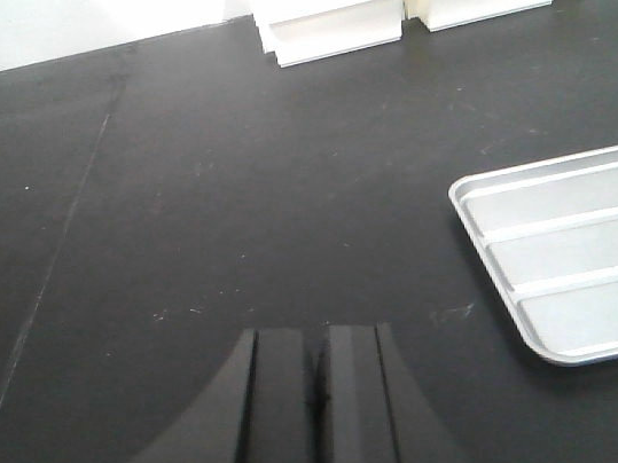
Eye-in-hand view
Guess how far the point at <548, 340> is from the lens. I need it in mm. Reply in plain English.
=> Seen from the camera, the point at <548, 340> lies at a depth of 259 millimetres.
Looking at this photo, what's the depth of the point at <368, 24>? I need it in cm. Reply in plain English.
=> The point at <368, 24> appears at a camera distance of 56.0 centimetres.
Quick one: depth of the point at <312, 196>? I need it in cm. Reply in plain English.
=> The z-distance from the camera to the point at <312, 196> is 39.0 centimetres.
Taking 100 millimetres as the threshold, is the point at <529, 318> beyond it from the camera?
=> Yes.
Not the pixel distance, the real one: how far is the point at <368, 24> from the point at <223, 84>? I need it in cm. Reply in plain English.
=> From the point at <368, 24> to the point at <223, 84> it is 15.8 centimetres.
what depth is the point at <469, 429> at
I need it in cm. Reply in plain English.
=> Seen from the camera, the point at <469, 429> lies at a depth of 23.7 centimetres.
